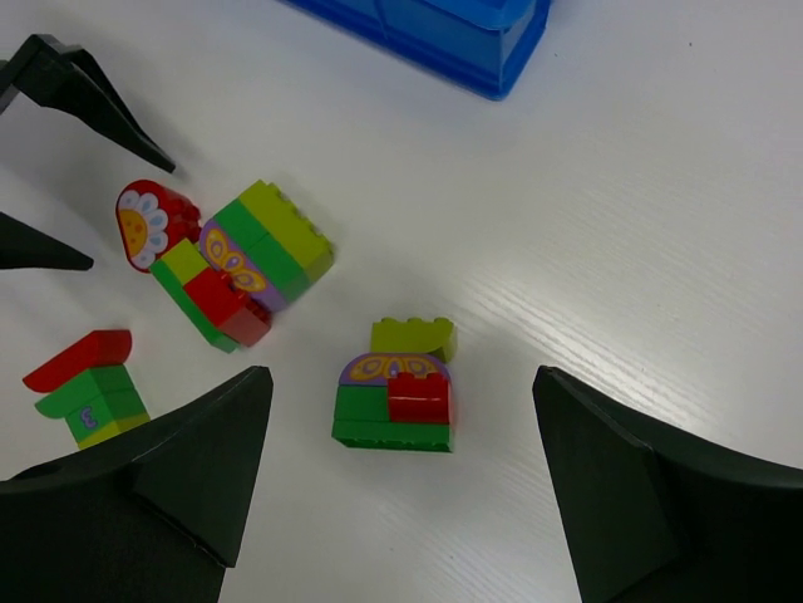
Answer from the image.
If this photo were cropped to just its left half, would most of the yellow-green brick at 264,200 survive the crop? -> Yes.
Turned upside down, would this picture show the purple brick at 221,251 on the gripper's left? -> No.
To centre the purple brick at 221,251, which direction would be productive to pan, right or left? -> Left.
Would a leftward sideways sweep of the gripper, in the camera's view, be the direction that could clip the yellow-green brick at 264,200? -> Yes.
